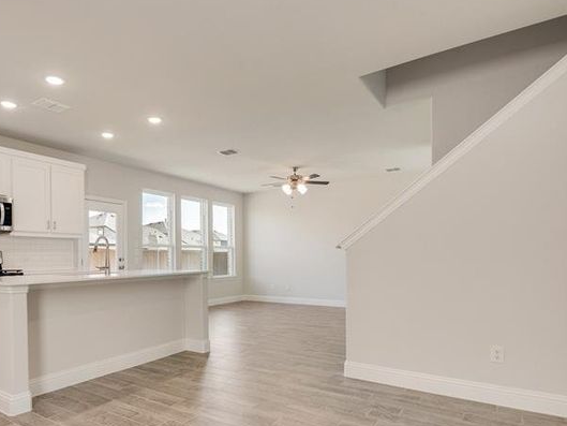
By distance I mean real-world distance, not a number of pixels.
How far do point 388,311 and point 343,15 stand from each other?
89.0 inches

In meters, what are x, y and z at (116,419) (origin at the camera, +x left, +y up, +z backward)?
(1.11, -1.37, -2.46)

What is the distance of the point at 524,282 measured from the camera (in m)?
3.10

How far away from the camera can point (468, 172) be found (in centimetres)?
334

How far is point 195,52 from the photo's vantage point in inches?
126

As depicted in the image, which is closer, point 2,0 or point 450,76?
point 2,0

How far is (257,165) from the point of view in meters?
7.18

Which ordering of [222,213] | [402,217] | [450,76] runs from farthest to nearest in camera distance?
[222,213]
[450,76]
[402,217]

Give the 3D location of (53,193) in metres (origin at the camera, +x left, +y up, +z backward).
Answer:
(3.10, 0.26, -5.14)

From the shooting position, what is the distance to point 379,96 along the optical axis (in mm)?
4522

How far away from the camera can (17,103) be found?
13.0 feet

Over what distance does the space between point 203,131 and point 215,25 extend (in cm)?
236

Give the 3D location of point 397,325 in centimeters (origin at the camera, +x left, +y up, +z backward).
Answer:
(-92, -95, -348)

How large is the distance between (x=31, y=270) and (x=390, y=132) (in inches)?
200

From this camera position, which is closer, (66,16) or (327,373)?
(66,16)

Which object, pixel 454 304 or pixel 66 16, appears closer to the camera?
pixel 66 16

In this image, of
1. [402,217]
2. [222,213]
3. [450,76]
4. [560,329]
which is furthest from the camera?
[222,213]

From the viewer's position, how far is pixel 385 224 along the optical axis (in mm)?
3607

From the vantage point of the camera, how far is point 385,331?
3517 millimetres

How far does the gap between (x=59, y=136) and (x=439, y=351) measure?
5001 millimetres

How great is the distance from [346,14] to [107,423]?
10.2 ft

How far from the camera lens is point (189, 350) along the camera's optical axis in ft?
14.1

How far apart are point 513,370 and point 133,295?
316 cm
